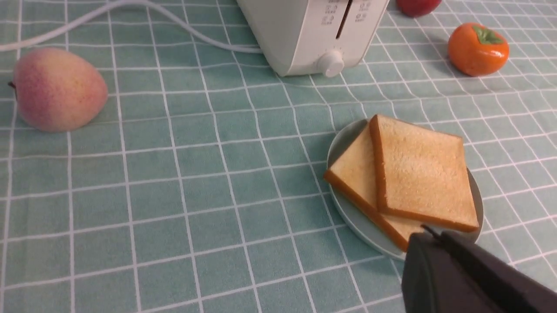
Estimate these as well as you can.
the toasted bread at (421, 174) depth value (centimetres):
40
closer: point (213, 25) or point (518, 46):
point (213, 25)
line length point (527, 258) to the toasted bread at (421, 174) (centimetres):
16
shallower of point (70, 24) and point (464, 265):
point (464, 265)
